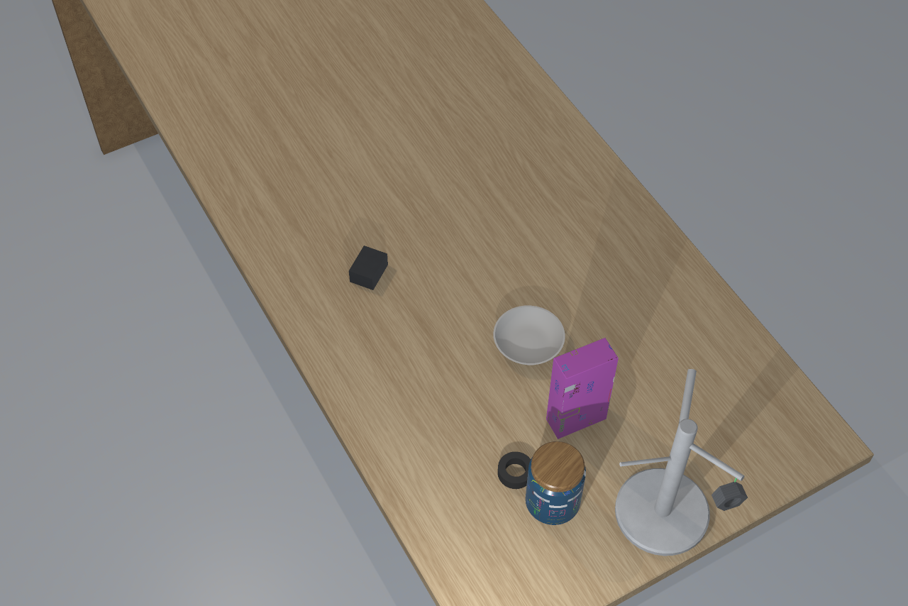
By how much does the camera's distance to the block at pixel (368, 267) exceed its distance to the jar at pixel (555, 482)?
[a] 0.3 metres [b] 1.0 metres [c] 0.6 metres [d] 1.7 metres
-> a
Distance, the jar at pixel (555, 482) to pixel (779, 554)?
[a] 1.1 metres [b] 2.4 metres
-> a
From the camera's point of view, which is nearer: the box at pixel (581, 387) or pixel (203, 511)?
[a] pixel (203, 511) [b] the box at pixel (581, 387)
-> b
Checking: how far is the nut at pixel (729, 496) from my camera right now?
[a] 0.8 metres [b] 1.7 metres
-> b
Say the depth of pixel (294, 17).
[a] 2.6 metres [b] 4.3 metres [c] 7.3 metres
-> a
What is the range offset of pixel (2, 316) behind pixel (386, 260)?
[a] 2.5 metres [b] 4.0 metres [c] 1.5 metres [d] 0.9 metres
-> d
